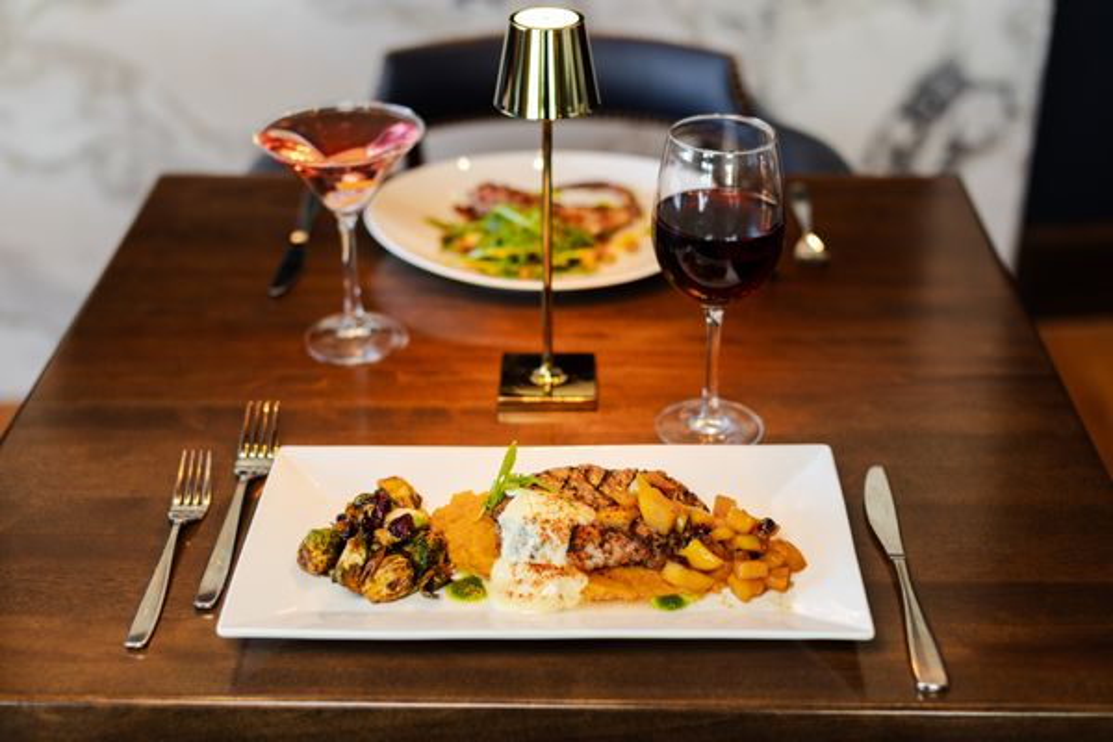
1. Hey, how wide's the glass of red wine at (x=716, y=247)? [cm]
Just about 8.1 centimetres.
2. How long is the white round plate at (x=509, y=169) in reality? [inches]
close to 9.4 inches
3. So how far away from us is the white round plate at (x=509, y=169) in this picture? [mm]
It's 1815 millimetres away.
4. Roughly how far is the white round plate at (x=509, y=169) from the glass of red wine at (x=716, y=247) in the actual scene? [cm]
Looks like 49.8 centimetres.
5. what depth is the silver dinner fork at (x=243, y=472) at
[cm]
Roughly 136.6 centimetres from the viewpoint.
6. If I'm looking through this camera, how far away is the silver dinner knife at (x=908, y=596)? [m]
Its depth is about 1.240 metres.
